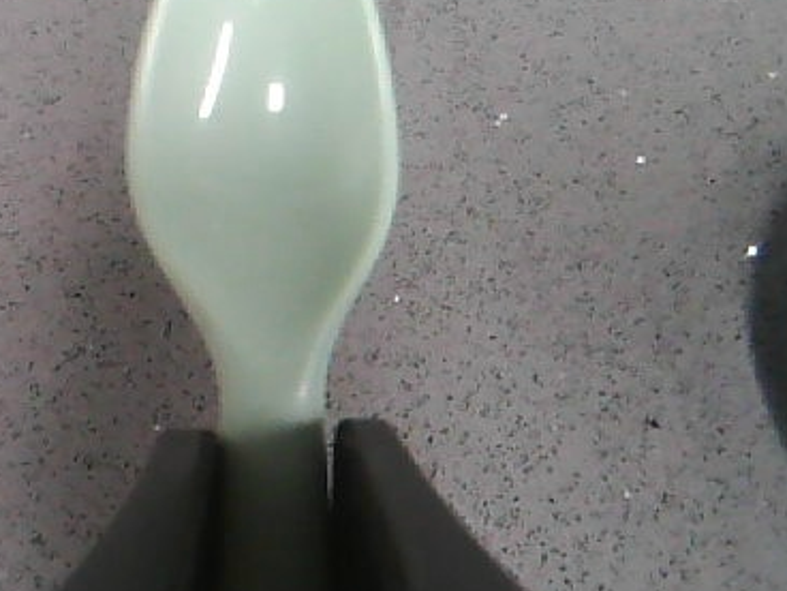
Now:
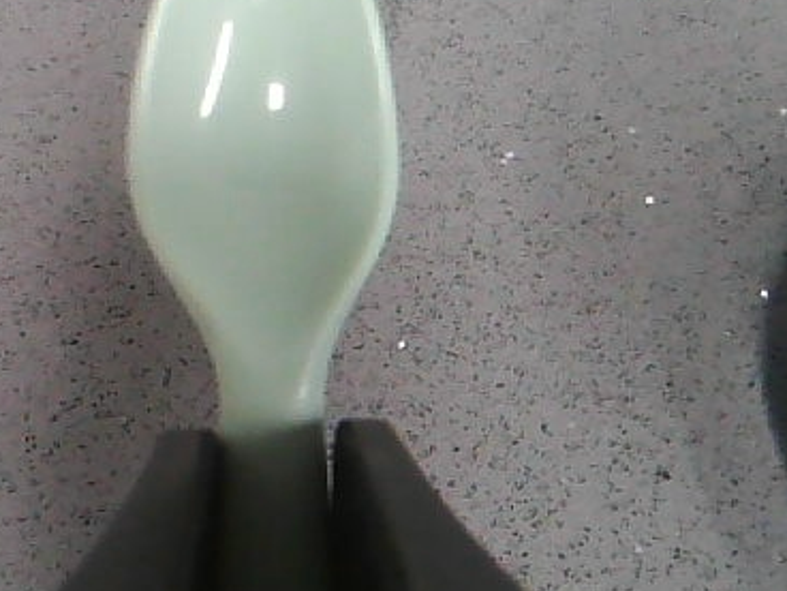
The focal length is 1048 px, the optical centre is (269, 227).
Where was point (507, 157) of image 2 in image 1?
[501, 118]
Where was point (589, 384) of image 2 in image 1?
[579, 336]
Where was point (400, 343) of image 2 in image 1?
[396, 297]
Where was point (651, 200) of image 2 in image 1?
[641, 159]
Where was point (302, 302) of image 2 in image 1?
moved
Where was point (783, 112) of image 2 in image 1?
[772, 75]
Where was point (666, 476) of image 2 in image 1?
[654, 424]
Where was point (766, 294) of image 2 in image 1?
[753, 251]
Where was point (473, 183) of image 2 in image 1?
[467, 143]
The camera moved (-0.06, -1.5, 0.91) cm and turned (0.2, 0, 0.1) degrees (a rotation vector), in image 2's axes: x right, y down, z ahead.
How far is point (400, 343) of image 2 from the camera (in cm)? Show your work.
Match in image 1: (396, 297)
Lens distortion: small
Without the rotation = (396, 297) rotated by (-0.2, 0, -0.1) degrees = (396, 300)
Parallax in y = 300 - 343 = -43 px
Pixels from centre = 300 - 227 = 73 px
Depth = (focal length · move down - pixels from centre · move ahead) / parallax = (1048 · (-1.5) - 73 · 0.91) / (-43) = (-1572 - 66.43) / (-43) = -1638.43 / (-43) = 38.1 cm
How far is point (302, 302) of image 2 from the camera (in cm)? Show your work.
Match in image 1: it moved, so can't triangulate
Depth by eye ≈ 12.9 cm
